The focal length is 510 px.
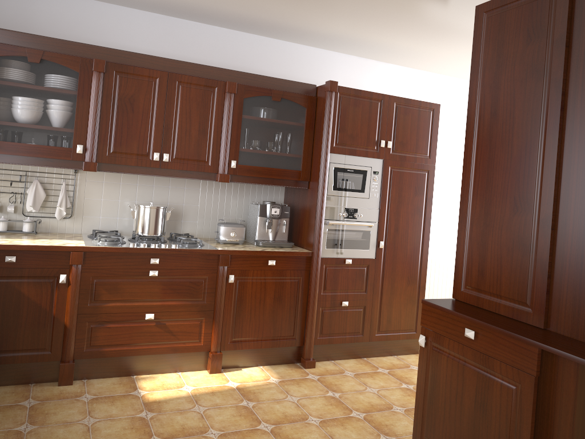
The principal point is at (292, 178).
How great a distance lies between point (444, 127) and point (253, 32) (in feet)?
6.79

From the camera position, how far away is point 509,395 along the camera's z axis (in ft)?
6.11

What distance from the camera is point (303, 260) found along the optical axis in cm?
360

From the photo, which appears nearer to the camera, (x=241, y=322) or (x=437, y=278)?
(x=241, y=322)

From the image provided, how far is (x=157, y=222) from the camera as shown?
3365mm

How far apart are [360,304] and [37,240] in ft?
7.43

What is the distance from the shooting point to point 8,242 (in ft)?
9.40

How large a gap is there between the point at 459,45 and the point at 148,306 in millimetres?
2915

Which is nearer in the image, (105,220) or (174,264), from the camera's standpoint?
(174,264)

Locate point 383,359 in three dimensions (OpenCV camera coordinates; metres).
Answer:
(0.70, 1.38, 3.88)

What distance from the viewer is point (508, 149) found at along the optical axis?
217 centimetres

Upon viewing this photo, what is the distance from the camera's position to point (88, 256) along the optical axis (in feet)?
9.88

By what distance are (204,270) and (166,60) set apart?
140cm

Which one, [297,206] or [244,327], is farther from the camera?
[297,206]

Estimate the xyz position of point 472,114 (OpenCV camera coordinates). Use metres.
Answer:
(0.85, -0.31, 2.38)

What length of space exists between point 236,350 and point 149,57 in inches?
80.0

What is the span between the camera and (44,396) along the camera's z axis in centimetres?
278

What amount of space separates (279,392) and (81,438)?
1.17m

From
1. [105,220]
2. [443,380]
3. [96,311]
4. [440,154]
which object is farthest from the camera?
[440,154]

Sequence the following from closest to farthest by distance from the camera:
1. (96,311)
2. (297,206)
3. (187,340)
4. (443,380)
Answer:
1. (443,380)
2. (96,311)
3. (187,340)
4. (297,206)

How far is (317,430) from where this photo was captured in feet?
8.69

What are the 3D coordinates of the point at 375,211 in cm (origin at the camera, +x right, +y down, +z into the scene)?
(63, 25, 386)

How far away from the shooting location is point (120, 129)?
10.4 feet
